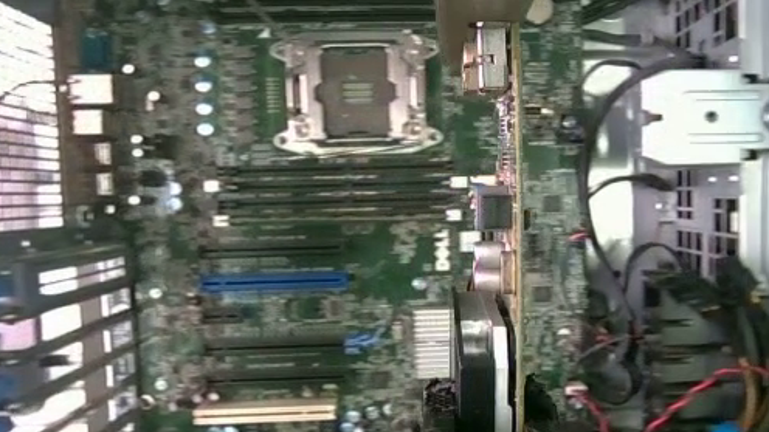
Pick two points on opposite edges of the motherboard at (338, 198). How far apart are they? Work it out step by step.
True size ≈ 30.0 cm
Opposite edges: (77, 211), (574, 187)
Size in the image = √((574 - 77)² + (211 - 187)²) = 498 px
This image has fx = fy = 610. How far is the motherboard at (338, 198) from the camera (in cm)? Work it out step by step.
Distance = focal length · true size / size in the image = 610 · 30.0 / 498 = 36.7 cm
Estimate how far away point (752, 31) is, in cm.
31.4
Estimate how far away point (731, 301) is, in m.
0.314
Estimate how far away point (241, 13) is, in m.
0.373
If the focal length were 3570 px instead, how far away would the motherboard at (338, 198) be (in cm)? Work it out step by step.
Distance = focal length · true size / size in the image = 3570 · 30.0 / 498 = 215.1 cm
